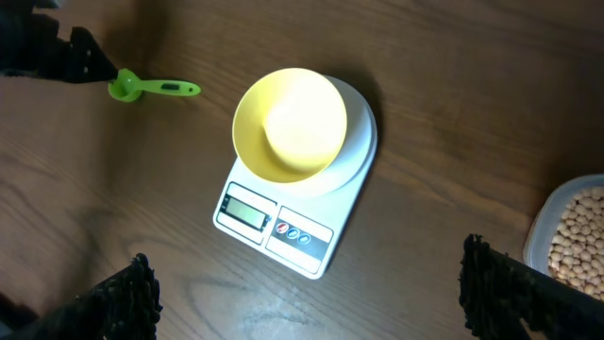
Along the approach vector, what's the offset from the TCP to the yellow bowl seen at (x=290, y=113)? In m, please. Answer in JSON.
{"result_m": 0.271}

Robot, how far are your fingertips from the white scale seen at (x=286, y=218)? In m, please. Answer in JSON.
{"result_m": 0.261}

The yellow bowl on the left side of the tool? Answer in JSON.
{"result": true}

